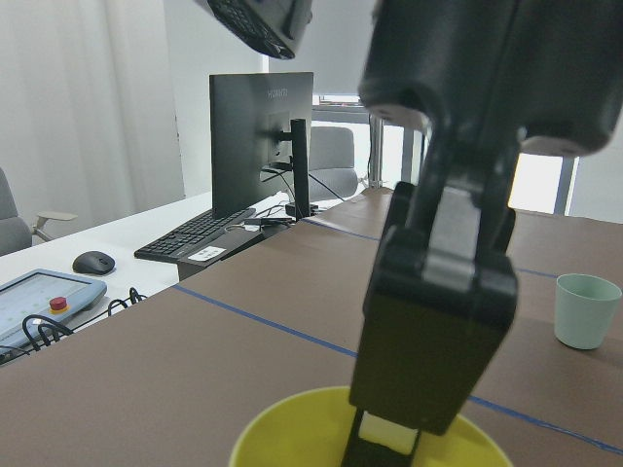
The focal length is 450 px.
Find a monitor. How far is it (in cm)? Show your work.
Pixel: (254, 107)
Edges: (261, 74), (264, 197)
Apparent span = √((264 - 261)² + (197 - 74)²) = 123 px
True span ≈ 31.3 cm
Depth = focal length · true span / apparent span = 450 · 31.3 / 123 = 114.5 cm
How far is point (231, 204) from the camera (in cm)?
107.3
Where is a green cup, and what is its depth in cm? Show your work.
Pixel: (587, 299)
Edges: (583, 349), (590, 275)
Apparent span = √((590 - 583)² + (349 - 275)²) = 74 px
True span ≈ 10.1 cm
Depth = focal length · true span / apparent span = 450 · 10.1 / 74 = 61.4 cm
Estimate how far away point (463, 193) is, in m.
0.116
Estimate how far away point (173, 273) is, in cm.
108.2
